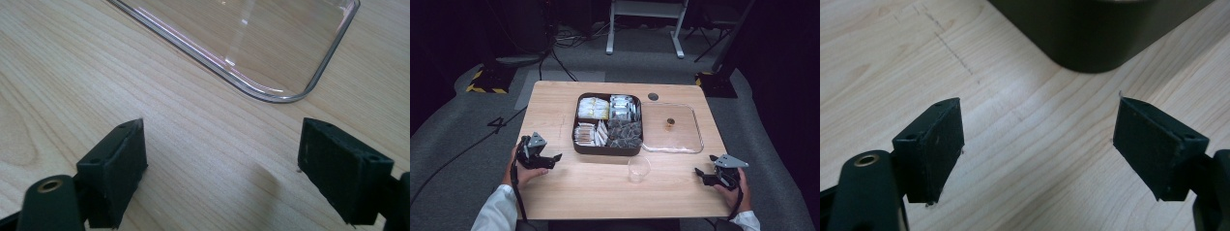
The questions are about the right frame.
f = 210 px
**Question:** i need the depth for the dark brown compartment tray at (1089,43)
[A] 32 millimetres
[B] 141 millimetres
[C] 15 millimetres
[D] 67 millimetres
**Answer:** B

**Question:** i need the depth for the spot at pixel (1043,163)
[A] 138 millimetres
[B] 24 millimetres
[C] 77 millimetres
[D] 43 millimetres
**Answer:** A

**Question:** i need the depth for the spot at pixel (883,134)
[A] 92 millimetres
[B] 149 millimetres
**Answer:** B

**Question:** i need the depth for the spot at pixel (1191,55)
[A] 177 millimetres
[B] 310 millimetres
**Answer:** A

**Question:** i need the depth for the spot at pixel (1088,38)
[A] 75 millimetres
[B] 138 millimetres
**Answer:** B

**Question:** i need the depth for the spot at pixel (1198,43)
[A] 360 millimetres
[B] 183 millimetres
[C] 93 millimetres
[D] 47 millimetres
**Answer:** B

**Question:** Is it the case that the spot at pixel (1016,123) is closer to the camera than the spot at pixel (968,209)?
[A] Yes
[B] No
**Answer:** B

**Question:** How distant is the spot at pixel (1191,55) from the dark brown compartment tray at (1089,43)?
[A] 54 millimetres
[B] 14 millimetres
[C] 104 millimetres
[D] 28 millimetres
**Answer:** C

